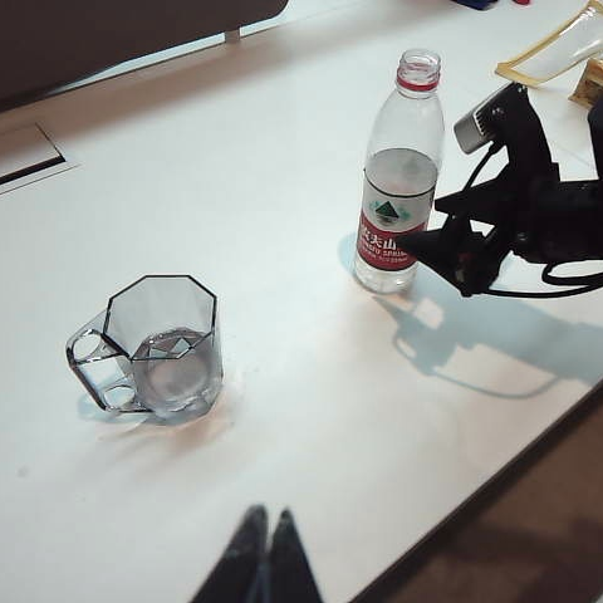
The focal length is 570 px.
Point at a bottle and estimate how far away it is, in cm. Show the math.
Position in the image: (405, 151)
Edges: (366, 166), (436, 175)
Apparent size = √((436 − 366)² + (175 − 166)²) = 71 px
True size ≈ 5.7 cm
Depth = focal length × true size / apparent size = 570 × 5.7 / 71 = 45.8 cm
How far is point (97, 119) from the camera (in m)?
0.72
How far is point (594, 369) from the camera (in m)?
0.52
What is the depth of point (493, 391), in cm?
50.0
